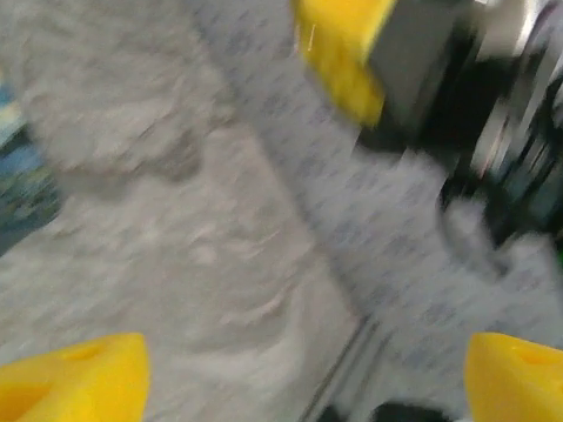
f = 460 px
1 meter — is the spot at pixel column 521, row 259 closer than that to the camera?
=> Yes.
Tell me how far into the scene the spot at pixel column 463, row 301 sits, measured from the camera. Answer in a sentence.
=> The spot at pixel column 463, row 301 sits about 0.677 meters away.
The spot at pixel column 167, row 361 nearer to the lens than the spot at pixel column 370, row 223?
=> Yes.
